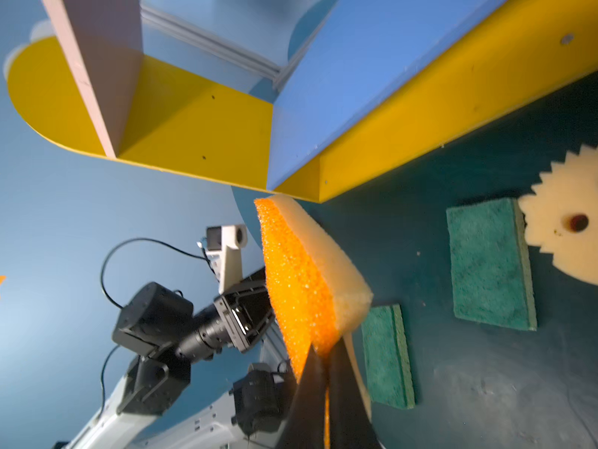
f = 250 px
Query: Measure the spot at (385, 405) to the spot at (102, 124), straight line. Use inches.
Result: ~20.5in
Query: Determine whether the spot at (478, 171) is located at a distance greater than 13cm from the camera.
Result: yes
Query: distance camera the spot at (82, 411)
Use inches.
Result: ~26.5in
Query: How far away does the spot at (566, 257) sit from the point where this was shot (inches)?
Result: ~7.0in
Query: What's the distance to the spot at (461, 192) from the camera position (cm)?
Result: ~29.6cm
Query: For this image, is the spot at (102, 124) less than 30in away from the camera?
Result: yes
